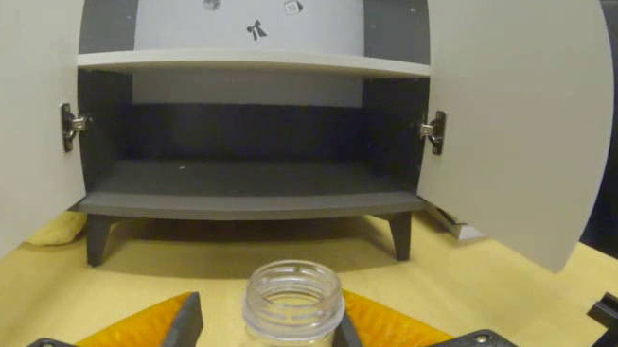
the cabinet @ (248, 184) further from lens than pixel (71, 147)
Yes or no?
yes
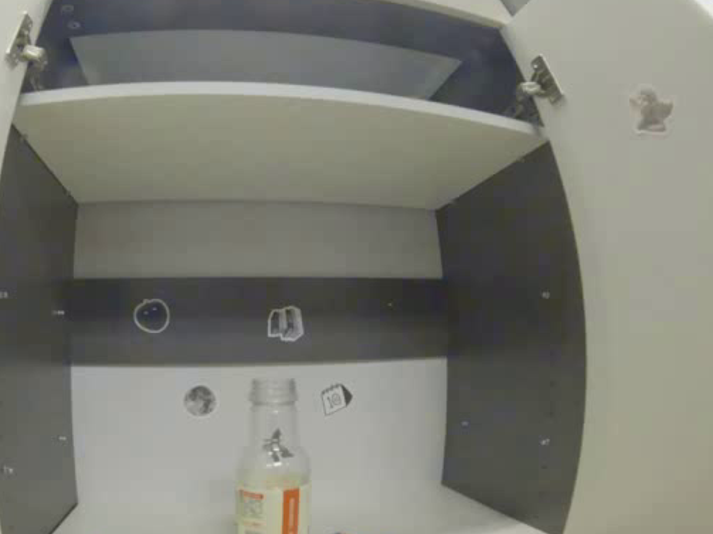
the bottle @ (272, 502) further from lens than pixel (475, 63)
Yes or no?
no
